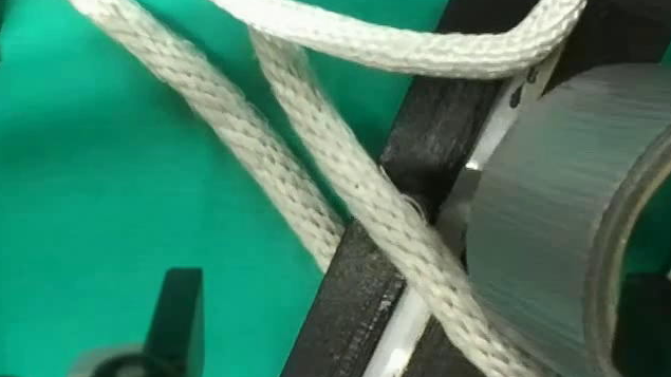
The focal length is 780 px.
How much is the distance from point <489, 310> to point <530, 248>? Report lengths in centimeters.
3.7 cm

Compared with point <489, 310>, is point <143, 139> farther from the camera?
yes

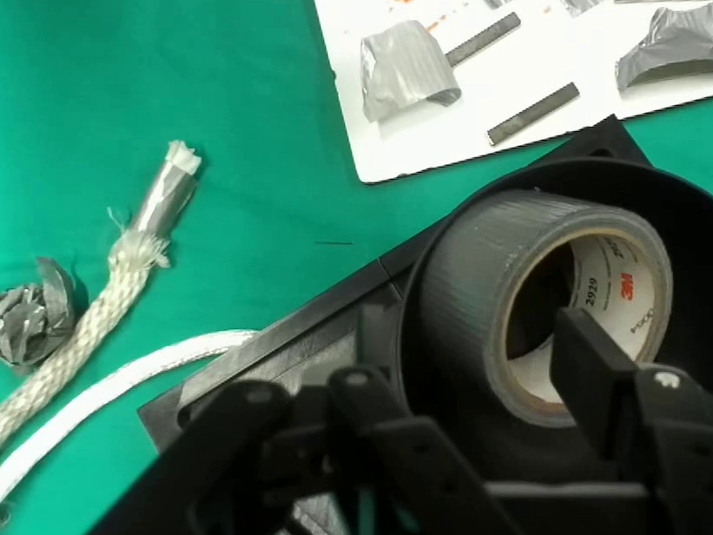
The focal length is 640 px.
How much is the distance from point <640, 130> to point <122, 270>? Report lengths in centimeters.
31.8 cm

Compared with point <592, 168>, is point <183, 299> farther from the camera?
yes

